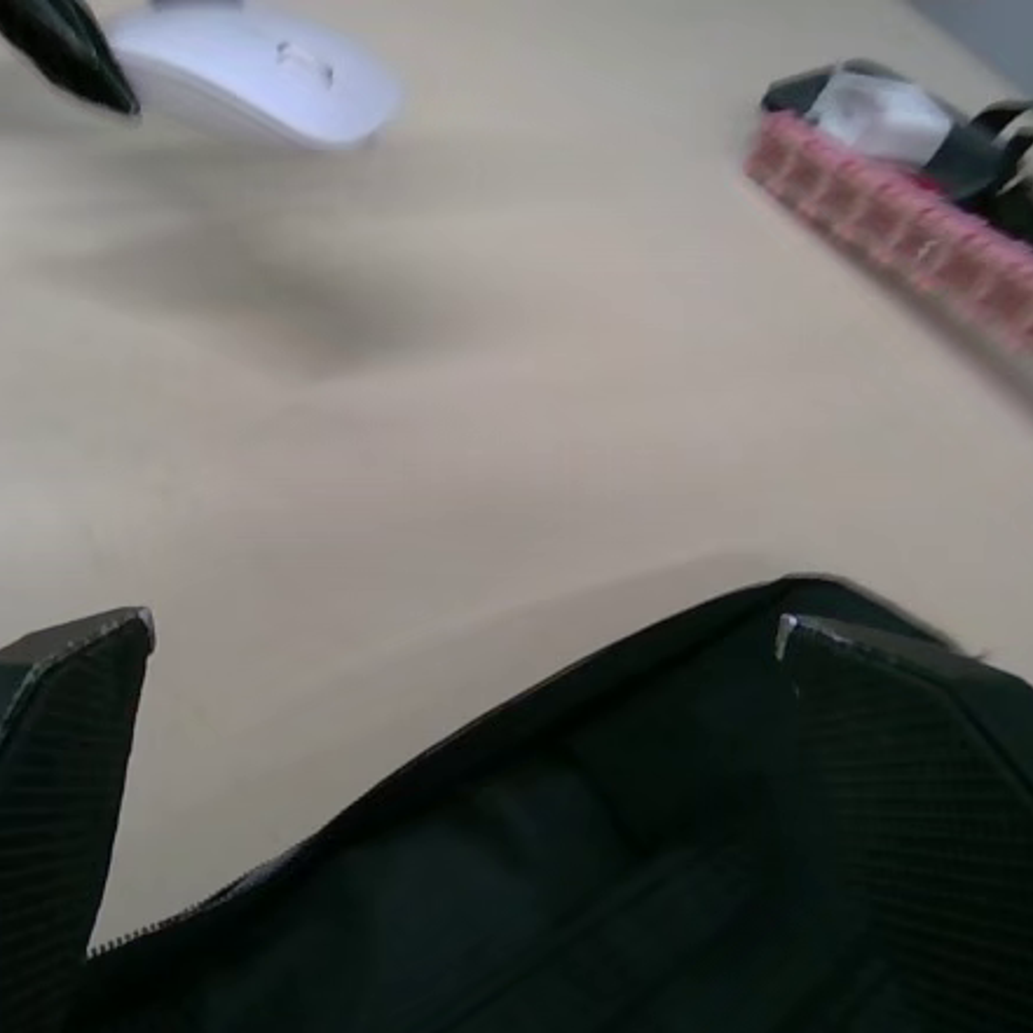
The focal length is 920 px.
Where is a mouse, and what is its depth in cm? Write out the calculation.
Pixel: (249, 71)
Edge pixels: (110, 42), (398, 104)
Size in the image = sqrt((398 - 110)**2 + (104 - 42)**2) = 295 px
Physical size ~ 8.8 cm
Depth = focal length * physical size / size in the image = 920 * 8.8 / 295 = 27.4 cm
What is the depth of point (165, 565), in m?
0.268
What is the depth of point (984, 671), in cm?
7.6
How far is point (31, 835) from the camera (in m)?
0.069
